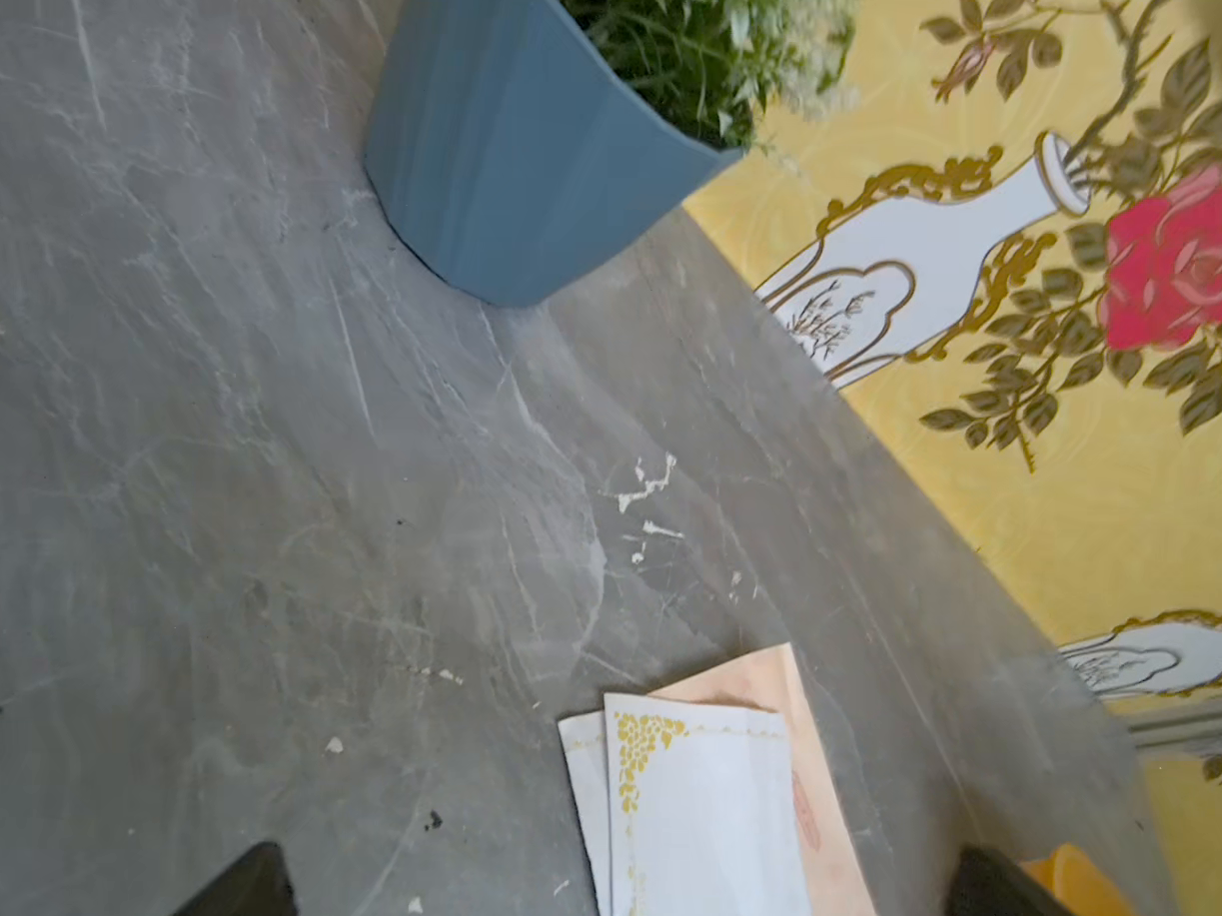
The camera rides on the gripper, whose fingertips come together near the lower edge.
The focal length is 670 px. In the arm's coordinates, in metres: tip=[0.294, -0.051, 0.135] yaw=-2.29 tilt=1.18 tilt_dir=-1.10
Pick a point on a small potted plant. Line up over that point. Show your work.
Small potted plant: at (604, 103)
Going straight down, the gripper lands at: (295, 915)
Offset right in the image ≈ 0.003 m
Offset up in the image ≈ 0.201 m
Image right, in the arm's axes = (cos(yaw), sin(yaw)) = (cos(-2.29), sin(-2.29)) = (-0.659, -0.752)
Image up, in the arm's axes = (-sin(yaw), cos(yaw)) = (0.752, -0.659)
Move = offset right * image right + offset up * image up = 0.003 * (-0.659, -0.752) + 0.201 * (0.752, -0.659) = (0.149, -0.135) m
Goal = tip + move = (0.294, -0.051) + (0.149, -0.135) = (0.443, -0.186) m
Length of the move = sqrt(0.149^2 + (-0.135)^2) = 0.201 m
Lined up to begin with (within 0.02 m)? 0.201 >= 0.02, so no
